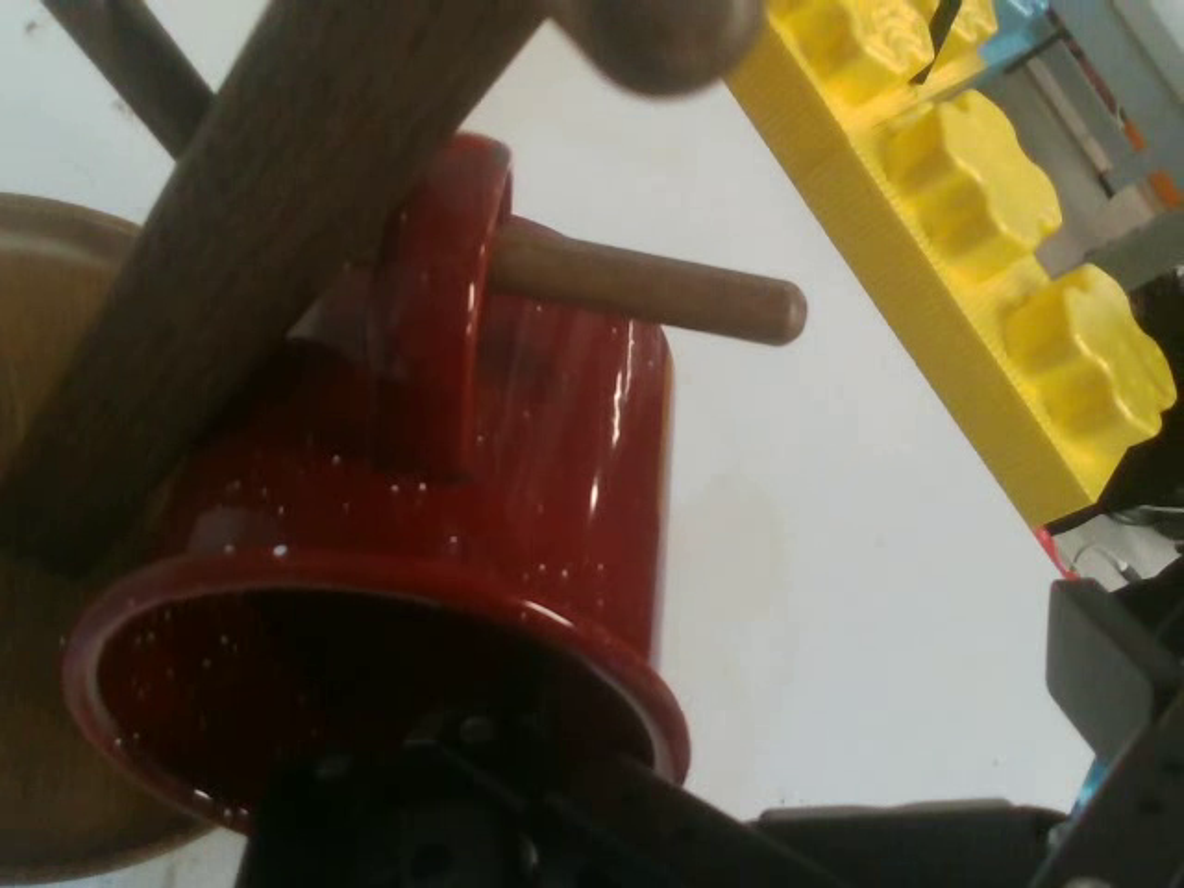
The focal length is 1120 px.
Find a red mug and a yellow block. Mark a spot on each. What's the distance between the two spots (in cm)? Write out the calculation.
Red mug: pixel (413, 531), depth ≈ 15.1 cm
Yellow block: pixel (922, 185), depth ≈ 76.0 cm
Gap in the image plane ≈ 30.8 cm
Depth gap = 76.0 - 15.1 = 60.9 cm
Total distance = √(gap in the image plane² + depth gap²) = √(30.8² + 60.9²) = 68.2 cm
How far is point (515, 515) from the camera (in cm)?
16.0
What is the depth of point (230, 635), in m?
0.207
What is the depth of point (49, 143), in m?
0.284
